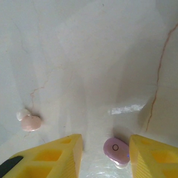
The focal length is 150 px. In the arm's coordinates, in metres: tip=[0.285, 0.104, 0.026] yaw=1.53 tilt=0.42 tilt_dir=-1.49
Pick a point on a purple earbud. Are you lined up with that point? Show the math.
Purple earbud: pixel (116, 150)
Spot straight below the gripper: (114, 125)
Error right in the picture ≈ 0.006 m
Error up in the picture ≈ -0.014 m
Picture right, in the arm's axes = (cos(yaw), sin(yaw)) = (cos(1.53), sin(1.53)) = (0.041, 0.999)
Picture up, in the arm's axes = (-sin(yaw), cos(yaw)) = (-0.999, 0.041)
Move = error right * picture right + error up * picture up = 0.006 * (0.041, 0.999) + (-0.014) * (-0.999, 0.041) = (0.014, 0.005) m
Target = tip + move = (0.285, 0.104) + (0.014, 0.005) = (0.299, 0.109) m
Length of the move = sqrt(0.014^2 + 0.005^2) = 0.015 m
Lined up (within 0.02 m)? 0.015 < 0.02, so yes
